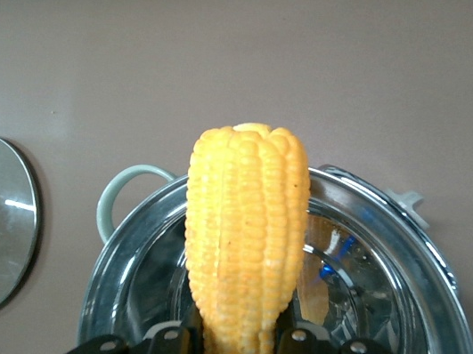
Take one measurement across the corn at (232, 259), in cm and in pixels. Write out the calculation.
Real size: about 4.4 cm
Edge pixels: (186, 258), (302, 263)
Apparent size = sqrt((302 - 186)^2 + (263 - 258)^2) = 116 px
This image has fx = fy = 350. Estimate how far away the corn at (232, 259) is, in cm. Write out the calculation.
Depth = focal length * real size / apparent size = 350 * 4.4 / 116 = 13.3 cm
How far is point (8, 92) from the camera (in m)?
0.449
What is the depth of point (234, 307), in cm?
12.4
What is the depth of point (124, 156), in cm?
39.2
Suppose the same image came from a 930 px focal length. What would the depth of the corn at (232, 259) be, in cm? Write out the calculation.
Depth = focal length * real size / apparent size = 930 * 4.4 / 116 = 35.3 cm
